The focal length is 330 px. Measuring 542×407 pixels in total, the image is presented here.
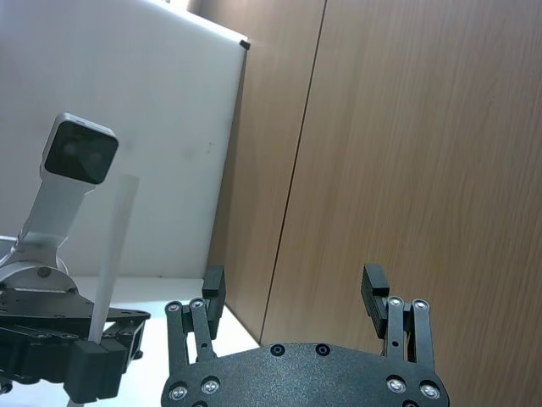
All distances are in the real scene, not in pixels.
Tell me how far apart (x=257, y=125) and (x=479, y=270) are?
0.546 meters

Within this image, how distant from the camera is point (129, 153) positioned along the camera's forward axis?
765 mm

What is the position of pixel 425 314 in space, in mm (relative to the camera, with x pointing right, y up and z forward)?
(64, -47, 139)

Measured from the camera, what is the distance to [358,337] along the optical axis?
431 millimetres

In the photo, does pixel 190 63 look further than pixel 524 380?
Yes

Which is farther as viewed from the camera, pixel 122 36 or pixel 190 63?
pixel 190 63

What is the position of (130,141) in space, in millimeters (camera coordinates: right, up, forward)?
(-325, 143, 760)

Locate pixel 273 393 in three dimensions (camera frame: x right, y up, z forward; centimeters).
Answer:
(0.0, -6.1, 10.6)

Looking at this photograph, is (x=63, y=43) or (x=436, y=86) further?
(x=63, y=43)

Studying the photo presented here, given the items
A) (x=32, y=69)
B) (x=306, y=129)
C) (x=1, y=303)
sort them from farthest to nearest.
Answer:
(x=32, y=69)
(x=306, y=129)
(x=1, y=303)

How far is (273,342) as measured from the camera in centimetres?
60.4

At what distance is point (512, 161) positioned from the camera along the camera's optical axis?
0.298 meters

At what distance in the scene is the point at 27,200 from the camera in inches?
27.21

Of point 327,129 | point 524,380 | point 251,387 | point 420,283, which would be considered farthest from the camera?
point 327,129

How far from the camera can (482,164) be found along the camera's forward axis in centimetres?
32.0

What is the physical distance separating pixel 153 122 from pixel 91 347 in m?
0.717

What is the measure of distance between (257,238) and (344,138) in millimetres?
295

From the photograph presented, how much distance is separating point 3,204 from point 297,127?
61.7cm

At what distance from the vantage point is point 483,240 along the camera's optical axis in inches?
12.23

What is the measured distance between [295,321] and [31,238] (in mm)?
410

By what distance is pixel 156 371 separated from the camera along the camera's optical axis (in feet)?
1.666

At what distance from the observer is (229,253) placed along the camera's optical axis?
0.808 meters

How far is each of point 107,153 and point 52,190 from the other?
0.048 m
